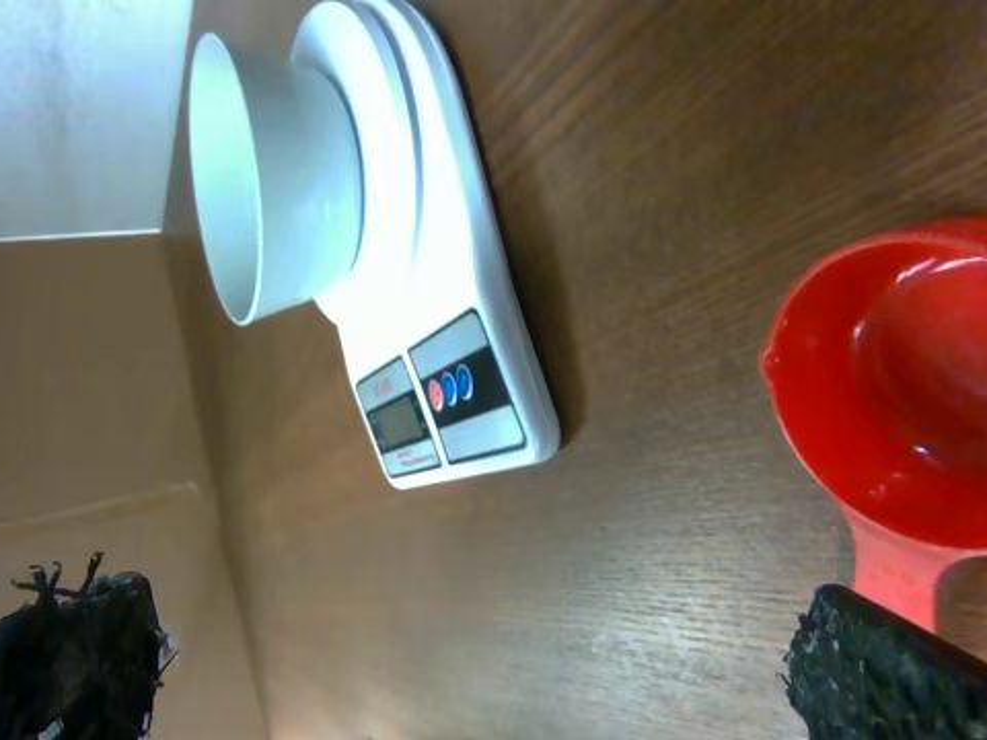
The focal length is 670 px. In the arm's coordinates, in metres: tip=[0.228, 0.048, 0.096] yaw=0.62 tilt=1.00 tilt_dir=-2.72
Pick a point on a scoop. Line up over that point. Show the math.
Scoop: pixel (957, 358)
Going straight down, the gripper lands at: (818, 482)
Offset right in the picture ≈ 0.014 m
Offset up in the picture ≈ 0.027 m
Picture right, in the arm's axes = (cos(yaw), sin(yaw)) = (cos(0.62), sin(0.62)) = (0.814, 0.581)
Picture up, in the arm's axes = (-sin(yaw), cos(yaw)) = (-0.581, 0.814)
Move = offset right × picture right + offset up × picture up = 0.014 × (0.814, 0.581) + 0.027 × (-0.581, 0.814) = (-0.004, 0.030) m
New position = tip + move = (0.228, 0.048) + (-0.004, 0.030) = (0.224, 0.078) m
Length of the move = √((-0.004)² + 0.030²) = 0.030 m
Already lined up (within 0.02 m)? 0.030 ≥ 0.02, so no
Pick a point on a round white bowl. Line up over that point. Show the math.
Round white bowl: pixel (272, 134)
Going straight down, the gripper lands at: (818, 482)
Offset right in the picture ≈ -0.189 m
Offset up in the picture ≈ 0.077 m
Picture right, in the arm's axes = (cos(yaw), sin(yaw)) = (cos(0.62), sin(0.62)) = (0.814, 0.581)
Picture up, in the arm's axes = (-sin(yaw), cos(yaw)) = (-0.581, 0.814)
Move = offset right × picture right + offset up × picture up = -0.189 × (0.814, 0.581) + 0.077 × (-0.581, 0.814) = (-0.199, -0.047) m
New position = tip + move = (0.228, 0.048) + (-0.199, -0.047) = (0.029, 0.001) m
Length of the move = √((-0.199)² + (-0.047)²) = 0.204 m
Already lined up (within 0.02 m)? 0.204 ≥ 0.02, so no
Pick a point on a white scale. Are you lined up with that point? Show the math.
White scale: pixel (459, 418)
Going straight down, the gripper lands at: (818, 482)
Offset right in the picture ≈ -0.162 m
Offset up in the picture ≈ -0.036 m (measured parallel to the ground, though from here the point appears above the landing spot)
Picture right, in the arm's axes = (cos(yaw), sin(yaw)) = (cos(0.62), sin(0.62)) = (0.814, 0.581)
Picture up, in the arm's axes = (-sin(yaw), cos(yaw)) = (-0.581, 0.814)
Move = offset right × picture right + offset up × picture up = -0.162 × (0.814, 0.581) + (-0.036) × (-0.581, 0.814) = (-0.111, -0.123) m
New position = tip + move = (0.228, 0.048) + (-0.111, -0.123) = (0.117, -0.075) m
Length of the move = √((-0.111)² + (-0.123)²) = 0.166 m
Lined up (within 0.02 m)? 0.166 ≥ 0.02, so no
